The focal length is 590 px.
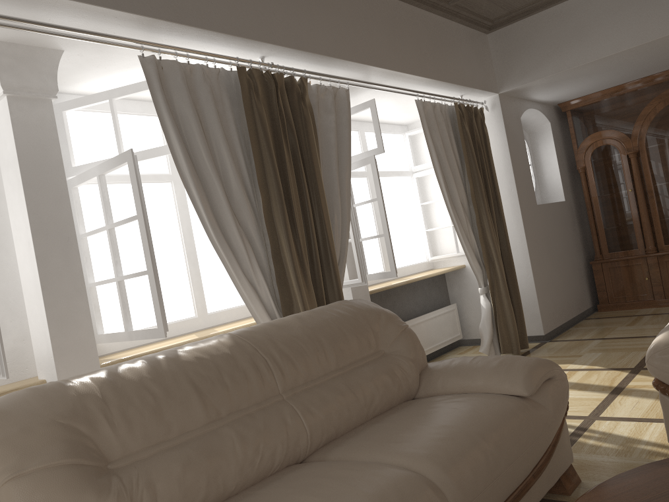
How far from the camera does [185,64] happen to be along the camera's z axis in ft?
9.59

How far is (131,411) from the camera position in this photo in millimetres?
1673

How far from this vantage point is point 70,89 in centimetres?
328

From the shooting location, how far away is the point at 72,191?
321cm

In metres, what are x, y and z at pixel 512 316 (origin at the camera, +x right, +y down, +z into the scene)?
(1.48, 0.54, 4.88)

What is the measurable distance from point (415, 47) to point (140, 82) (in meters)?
2.11

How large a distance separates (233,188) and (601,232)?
15.3 feet

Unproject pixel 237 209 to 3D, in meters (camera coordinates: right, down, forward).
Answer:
(-0.51, -0.22, 3.07)

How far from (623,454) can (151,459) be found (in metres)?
2.09

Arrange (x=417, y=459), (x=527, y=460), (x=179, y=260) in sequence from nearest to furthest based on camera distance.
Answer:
(x=417, y=459)
(x=527, y=460)
(x=179, y=260)

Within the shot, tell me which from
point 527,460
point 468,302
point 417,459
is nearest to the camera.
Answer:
point 417,459

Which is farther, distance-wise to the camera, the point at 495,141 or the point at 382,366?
the point at 495,141

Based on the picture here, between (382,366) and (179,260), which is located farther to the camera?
(179,260)

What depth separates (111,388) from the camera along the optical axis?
1.71m

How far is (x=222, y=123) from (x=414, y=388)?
166cm

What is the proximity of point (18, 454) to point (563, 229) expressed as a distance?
18.6 feet

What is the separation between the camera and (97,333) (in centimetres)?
320

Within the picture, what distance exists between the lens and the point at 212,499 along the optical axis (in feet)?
5.53

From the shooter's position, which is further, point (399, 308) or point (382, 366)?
point (399, 308)

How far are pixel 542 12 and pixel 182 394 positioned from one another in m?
4.65

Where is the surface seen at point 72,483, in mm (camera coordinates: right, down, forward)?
(-642, 568, 1435)

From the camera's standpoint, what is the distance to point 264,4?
10.4 ft

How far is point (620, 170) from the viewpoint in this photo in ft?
20.0
